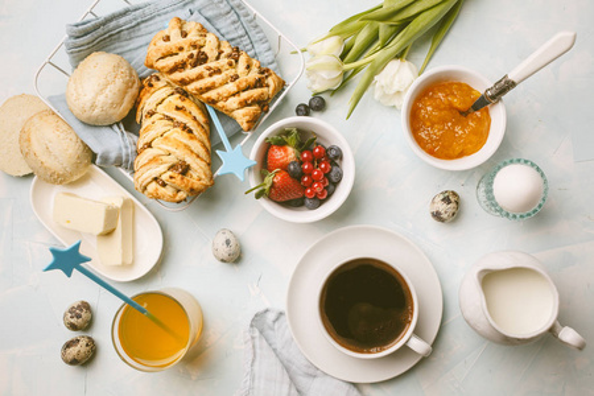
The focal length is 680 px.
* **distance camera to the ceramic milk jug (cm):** 60.7
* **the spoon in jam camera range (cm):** 56.4
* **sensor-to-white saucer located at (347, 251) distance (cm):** 65.4
